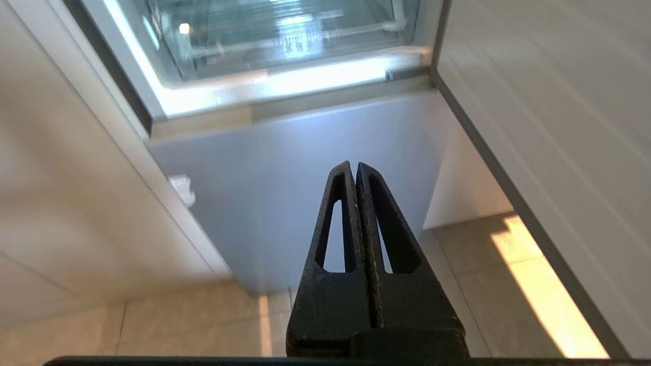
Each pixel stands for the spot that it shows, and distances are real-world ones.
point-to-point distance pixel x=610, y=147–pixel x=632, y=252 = 4 inches
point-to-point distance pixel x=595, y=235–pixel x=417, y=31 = 19 inches
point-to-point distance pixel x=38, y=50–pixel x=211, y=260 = 31 inches
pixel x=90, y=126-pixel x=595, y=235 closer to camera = Pixel x=595, y=235
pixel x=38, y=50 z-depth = 21 inches
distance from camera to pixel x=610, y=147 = 13 inches
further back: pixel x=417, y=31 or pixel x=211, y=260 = Pixel x=211, y=260
